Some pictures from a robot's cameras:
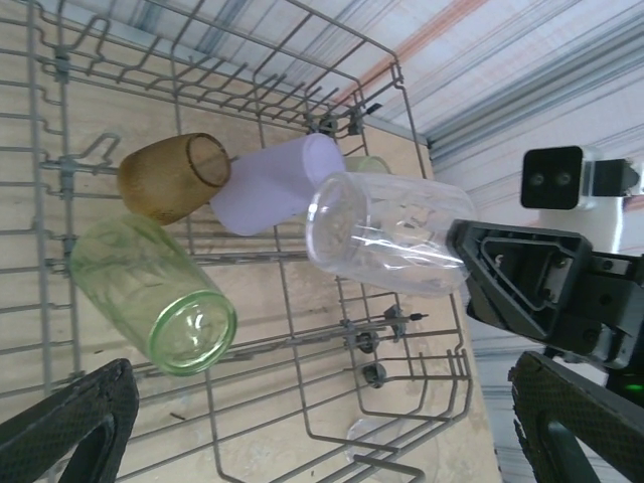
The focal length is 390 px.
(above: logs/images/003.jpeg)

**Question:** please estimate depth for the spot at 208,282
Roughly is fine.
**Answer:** 28 cm

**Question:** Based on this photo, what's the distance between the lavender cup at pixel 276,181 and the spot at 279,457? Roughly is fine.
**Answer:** 31 cm

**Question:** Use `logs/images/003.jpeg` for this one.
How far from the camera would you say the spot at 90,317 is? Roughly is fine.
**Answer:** 35 cm

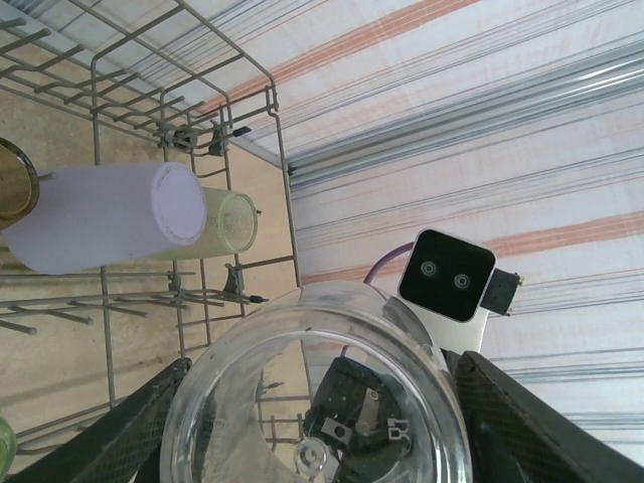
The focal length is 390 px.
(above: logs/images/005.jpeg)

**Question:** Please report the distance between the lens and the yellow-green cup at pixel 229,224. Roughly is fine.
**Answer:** 36 cm

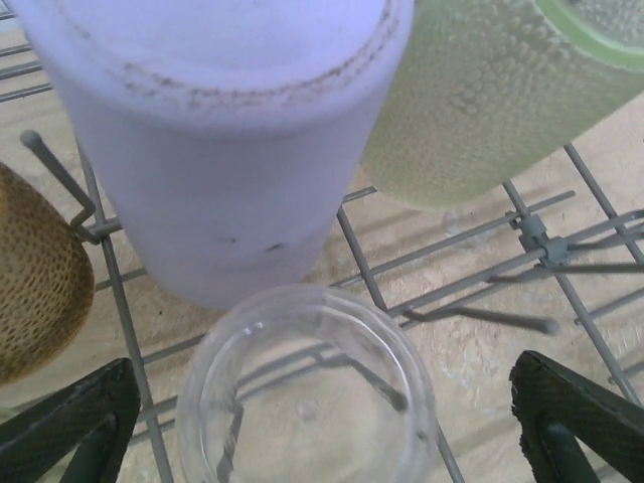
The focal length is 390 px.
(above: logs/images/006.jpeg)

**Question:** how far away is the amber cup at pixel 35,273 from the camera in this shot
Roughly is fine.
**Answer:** 12 cm

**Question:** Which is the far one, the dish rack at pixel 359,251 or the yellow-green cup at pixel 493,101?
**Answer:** the dish rack

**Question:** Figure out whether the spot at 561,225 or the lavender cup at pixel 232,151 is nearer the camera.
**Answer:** the lavender cup at pixel 232,151

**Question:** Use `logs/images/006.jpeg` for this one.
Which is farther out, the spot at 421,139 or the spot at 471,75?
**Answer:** the spot at 421,139

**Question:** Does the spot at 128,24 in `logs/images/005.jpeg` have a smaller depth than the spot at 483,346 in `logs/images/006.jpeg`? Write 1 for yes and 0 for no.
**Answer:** 0

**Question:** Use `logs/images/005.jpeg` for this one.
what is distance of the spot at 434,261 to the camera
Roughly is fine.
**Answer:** 21 cm

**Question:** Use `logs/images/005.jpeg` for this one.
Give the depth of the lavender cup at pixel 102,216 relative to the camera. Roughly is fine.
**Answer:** 26 cm

